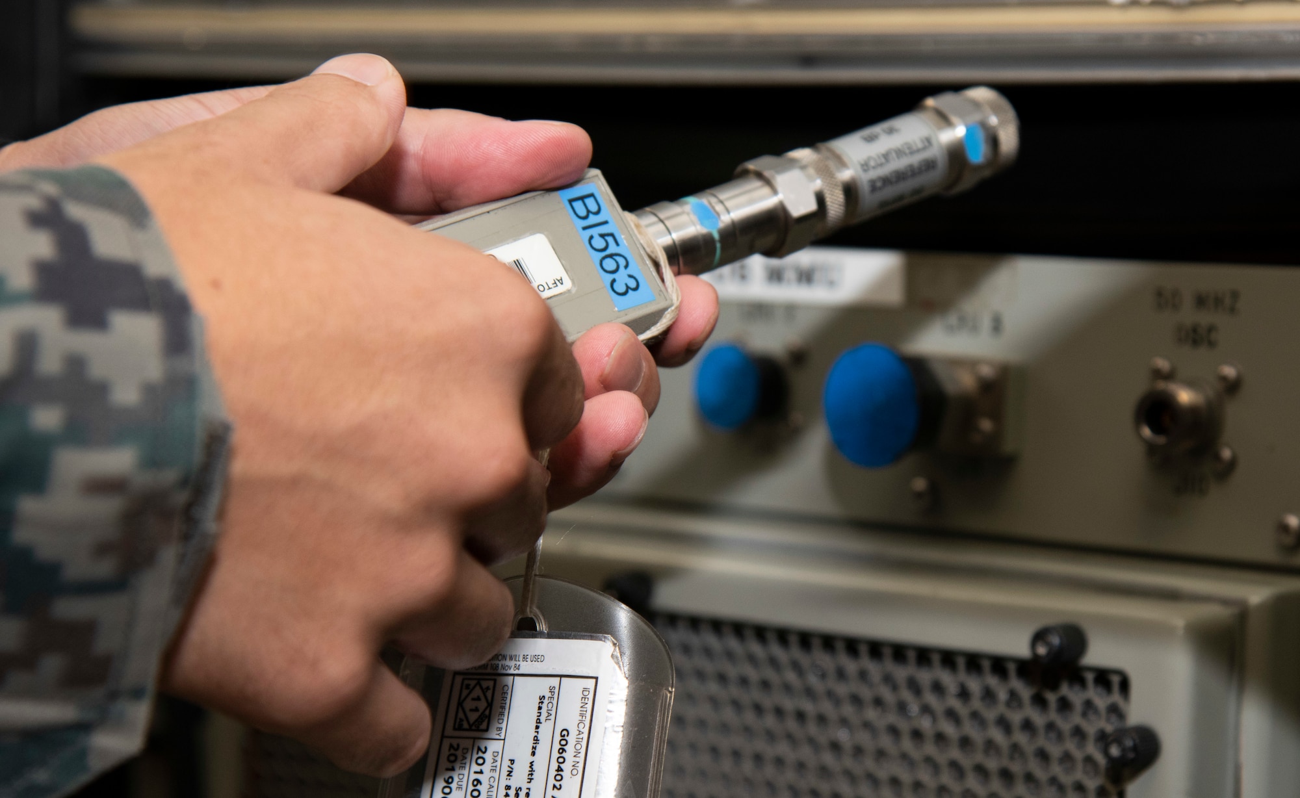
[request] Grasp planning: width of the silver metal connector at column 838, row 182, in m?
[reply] about 0.018m
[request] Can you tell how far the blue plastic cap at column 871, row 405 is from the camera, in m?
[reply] about 0.379m
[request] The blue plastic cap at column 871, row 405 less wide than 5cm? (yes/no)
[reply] yes
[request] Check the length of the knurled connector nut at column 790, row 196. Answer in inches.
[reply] about 0.8in
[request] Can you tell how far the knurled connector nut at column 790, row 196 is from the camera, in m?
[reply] about 0.352m
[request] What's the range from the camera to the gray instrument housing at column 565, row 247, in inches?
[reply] about 12.9in
